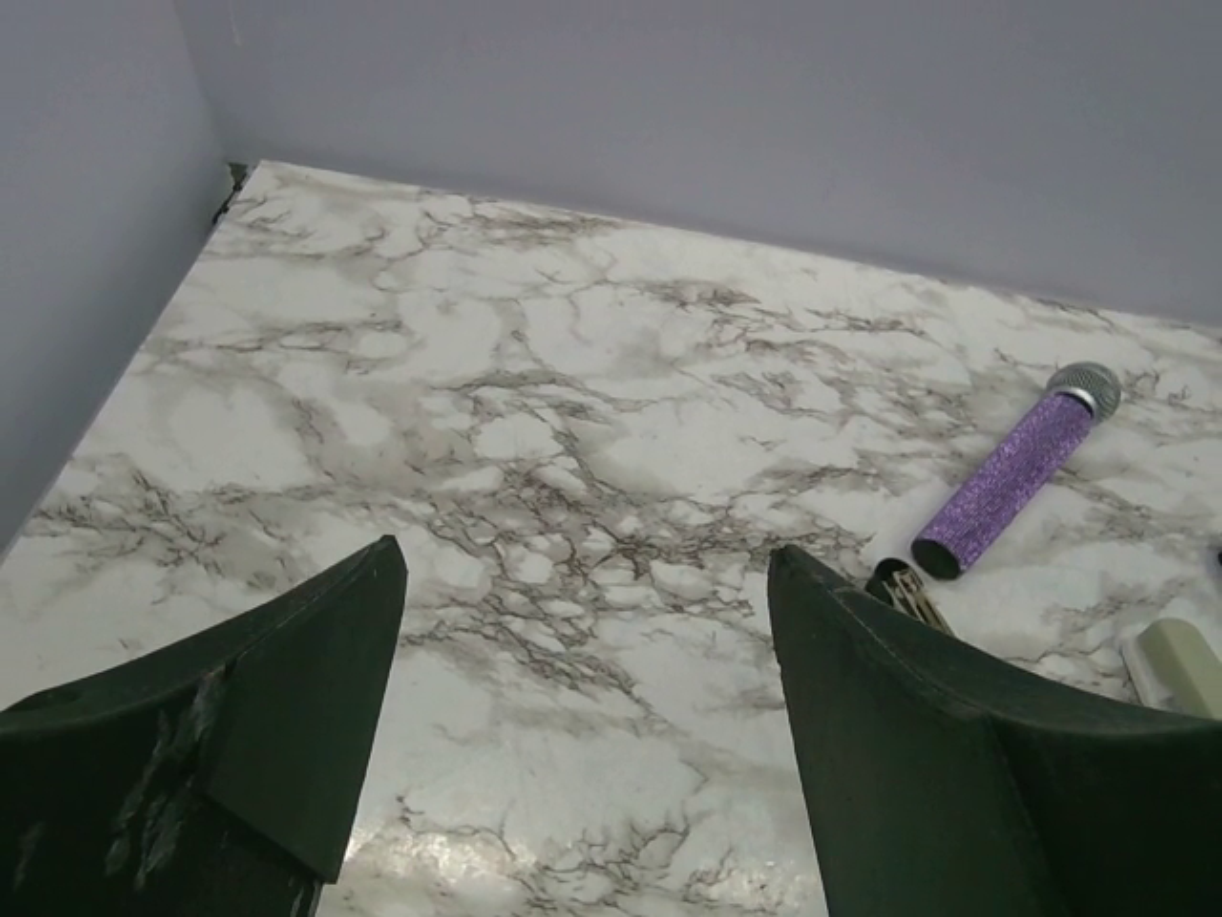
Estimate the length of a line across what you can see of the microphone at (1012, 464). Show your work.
Real size ≈ 3.9 cm
Opposite edges: (995, 449), (1038, 489)
Size in the image = √((1038 − 995)² + (489 − 449)²) = 59 px
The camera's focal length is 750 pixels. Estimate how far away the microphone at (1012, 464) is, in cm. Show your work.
Distance from the camera = focal length × real size ÷ size in the image = 750 × 3.9 ÷ 59 = 49.6 cm
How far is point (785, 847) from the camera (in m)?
0.384
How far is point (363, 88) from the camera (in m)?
0.595
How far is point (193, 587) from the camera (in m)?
0.419
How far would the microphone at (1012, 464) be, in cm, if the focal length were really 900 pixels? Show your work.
Distance from the camera = focal length × real size ÷ size in the image = 900 × 3.9 ÷ 59 = 59.5 cm
